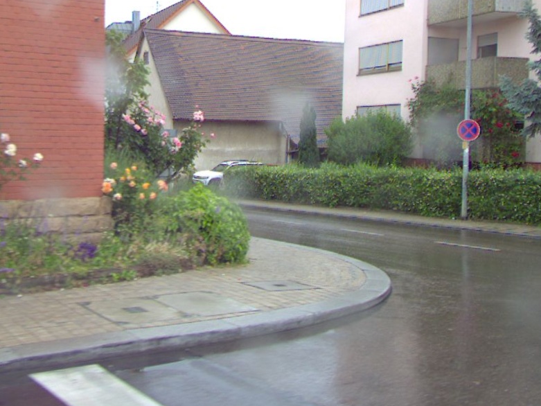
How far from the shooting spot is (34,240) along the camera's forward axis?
697 cm

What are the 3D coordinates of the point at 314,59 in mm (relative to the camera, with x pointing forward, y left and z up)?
(46504, -2765, 9142)

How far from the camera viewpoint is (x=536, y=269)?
1949 centimetres

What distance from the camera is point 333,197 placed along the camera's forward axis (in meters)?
27.0

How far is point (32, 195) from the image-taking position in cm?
818

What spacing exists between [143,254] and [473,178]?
590 inches

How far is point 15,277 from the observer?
653 cm

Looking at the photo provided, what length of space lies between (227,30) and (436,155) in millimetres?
19088

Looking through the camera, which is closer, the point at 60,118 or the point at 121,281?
the point at 121,281

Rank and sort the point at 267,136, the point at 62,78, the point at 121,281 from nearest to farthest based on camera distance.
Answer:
the point at 121,281
the point at 62,78
the point at 267,136

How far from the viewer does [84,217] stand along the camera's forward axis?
8.68m

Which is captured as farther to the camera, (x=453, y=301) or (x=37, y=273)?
(x=453, y=301)

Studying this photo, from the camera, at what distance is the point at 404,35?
32.0m

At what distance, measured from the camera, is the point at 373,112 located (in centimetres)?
3085

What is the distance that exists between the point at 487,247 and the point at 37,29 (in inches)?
621

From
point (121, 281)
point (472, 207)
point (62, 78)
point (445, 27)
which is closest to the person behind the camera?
point (121, 281)

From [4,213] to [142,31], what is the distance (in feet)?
115

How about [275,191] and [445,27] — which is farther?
[445,27]

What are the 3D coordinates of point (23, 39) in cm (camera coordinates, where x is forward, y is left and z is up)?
(799, 304, 194)

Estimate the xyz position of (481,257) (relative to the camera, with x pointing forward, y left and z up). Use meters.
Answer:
(21.08, -5.77, -1.44)

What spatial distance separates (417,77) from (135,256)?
83.9 feet

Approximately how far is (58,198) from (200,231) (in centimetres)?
198

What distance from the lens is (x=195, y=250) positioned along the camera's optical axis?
9.10 meters
